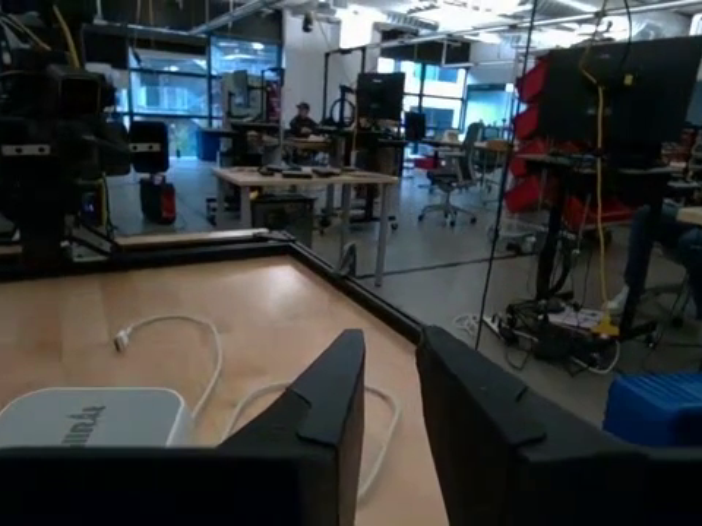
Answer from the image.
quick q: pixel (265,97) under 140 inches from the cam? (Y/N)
N

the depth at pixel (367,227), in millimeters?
4453

